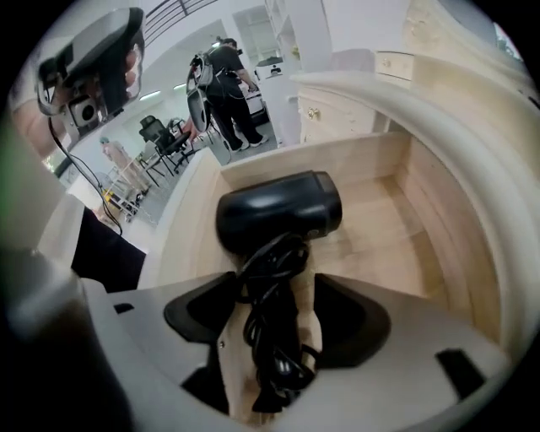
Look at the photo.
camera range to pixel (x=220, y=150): 190.0 cm.
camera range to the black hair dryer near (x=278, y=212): 10.3 cm.
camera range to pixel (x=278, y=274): 9.9 cm.
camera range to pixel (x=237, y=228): 10.6 cm.
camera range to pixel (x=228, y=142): 157.0 cm.
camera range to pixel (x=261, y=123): 215.5 cm.
